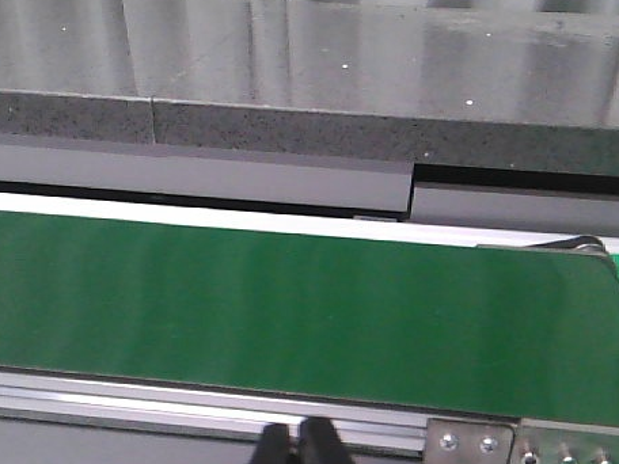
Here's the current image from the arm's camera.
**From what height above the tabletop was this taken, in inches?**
About 10.1 in.

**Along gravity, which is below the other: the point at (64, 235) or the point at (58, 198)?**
The point at (58, 198).

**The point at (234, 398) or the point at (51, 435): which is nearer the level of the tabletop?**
The point at (51, 435).

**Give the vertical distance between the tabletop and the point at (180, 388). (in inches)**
About 2.8 in.

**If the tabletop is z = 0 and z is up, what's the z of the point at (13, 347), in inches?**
About 2.9 in.

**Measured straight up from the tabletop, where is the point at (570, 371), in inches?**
About 2.9 in.

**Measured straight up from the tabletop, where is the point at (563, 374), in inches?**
About 2.9 in.

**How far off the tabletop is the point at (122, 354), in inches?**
About 2.9 in.

